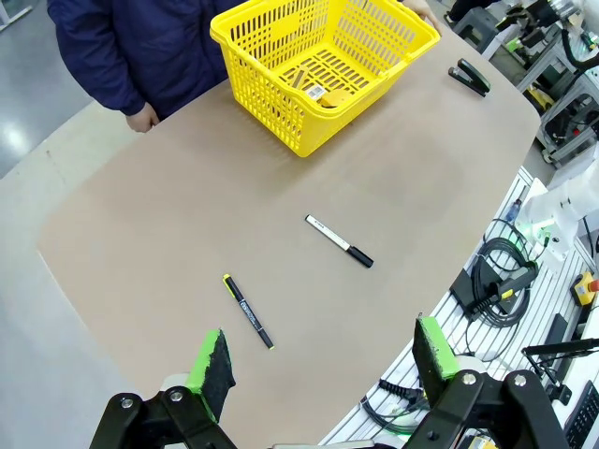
Estimate the real-world distance between the point at (86, 399) and the point at (218, 179).
Answer:
1254 mm
The point at (86, 399) vs the point at (65, 217): how much deeper into the scene is the first?
Answer:
616 mm
How far away from the viewer does the point at (320, 31) sit?
Answer:
659 mm
So how far away from us is the point at (73, 81) in this picture?
Answer:
1578 mm
What is the distance between the camera and the point at (218, 179)?
Answer:
569 mm
The point at (168, 155) — depth?
Answer:
566 mm
Distance, the point at (65, 217) to the point at (320, 31)?
Answer:
640 mm
I need the actual distance from the point at (73, 81) to the point at (211, 256), not the on-screen one.
Answer:
1857 mm
